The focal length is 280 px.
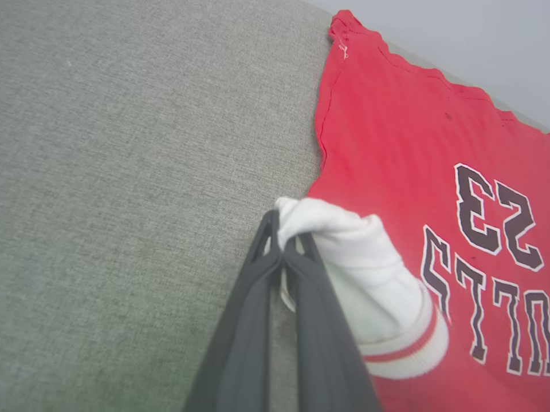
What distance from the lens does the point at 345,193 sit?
185 millimetres

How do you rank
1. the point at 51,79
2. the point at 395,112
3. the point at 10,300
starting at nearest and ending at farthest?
the point at 10,300 < the point at 51,79 < the point at 395,112

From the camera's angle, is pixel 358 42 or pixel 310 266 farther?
pixel 358 42

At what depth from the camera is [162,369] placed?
129 millimetres

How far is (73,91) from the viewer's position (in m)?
0.171

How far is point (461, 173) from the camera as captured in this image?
0.780 feet

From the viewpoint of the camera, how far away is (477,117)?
0.992 ft

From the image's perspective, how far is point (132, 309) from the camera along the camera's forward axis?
0.134 meters

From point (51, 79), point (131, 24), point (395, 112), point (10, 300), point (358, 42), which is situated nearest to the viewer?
point (10, 300)

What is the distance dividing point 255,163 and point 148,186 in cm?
6.4

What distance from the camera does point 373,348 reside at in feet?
0.315

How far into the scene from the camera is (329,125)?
0.211 meters

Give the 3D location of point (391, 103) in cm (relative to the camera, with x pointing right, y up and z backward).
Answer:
(10.9, 9.7, -25.4)

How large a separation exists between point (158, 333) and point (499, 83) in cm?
69.9

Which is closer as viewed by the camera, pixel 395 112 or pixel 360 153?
pixel 360 153

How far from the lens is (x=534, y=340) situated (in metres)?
0.189

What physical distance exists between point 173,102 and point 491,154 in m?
0.305

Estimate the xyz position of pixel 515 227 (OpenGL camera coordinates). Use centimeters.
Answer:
(21.3, -2.0, -22.9)

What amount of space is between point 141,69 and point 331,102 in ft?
0.464

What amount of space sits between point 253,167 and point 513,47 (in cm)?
58.4

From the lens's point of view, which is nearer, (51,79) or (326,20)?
(51,79)

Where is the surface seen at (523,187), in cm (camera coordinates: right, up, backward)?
(25.5, 1.8, -26.3)

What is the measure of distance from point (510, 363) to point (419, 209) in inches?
4.78
